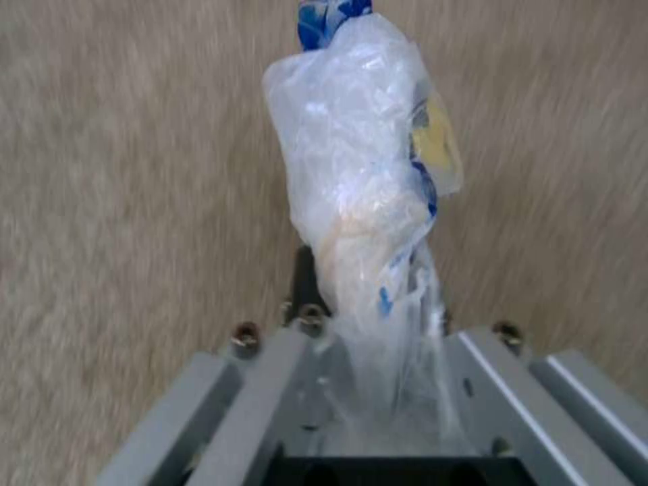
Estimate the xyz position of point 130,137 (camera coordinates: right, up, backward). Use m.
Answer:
(-0.108, 0.044, -0.180)

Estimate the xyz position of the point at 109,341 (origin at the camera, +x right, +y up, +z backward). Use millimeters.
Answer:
(-106, -37, -160)

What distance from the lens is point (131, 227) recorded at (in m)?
0.170

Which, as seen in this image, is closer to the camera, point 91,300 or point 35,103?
point 91,300

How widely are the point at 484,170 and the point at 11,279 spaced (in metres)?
0.247

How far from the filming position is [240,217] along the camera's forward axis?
163mm

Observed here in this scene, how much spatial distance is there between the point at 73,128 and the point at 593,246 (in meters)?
0.271

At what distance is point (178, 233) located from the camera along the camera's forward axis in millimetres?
166

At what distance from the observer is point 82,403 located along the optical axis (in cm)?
15.6

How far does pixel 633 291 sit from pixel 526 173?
0.055 metres

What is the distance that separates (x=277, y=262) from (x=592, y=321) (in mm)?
138

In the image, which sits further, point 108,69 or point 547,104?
point 108,69

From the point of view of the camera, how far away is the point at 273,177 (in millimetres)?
165

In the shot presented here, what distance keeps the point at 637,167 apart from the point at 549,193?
3.8 centimetres

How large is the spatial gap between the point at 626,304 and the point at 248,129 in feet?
0.597

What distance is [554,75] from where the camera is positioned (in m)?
0.155

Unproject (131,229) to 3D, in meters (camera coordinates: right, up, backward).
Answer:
(-0.101, 0.005, -0.170)

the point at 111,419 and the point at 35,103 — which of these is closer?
the point at 111,419

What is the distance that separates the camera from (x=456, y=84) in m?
0.161

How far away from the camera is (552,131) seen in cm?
15.0

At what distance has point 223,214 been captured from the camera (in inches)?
6.48
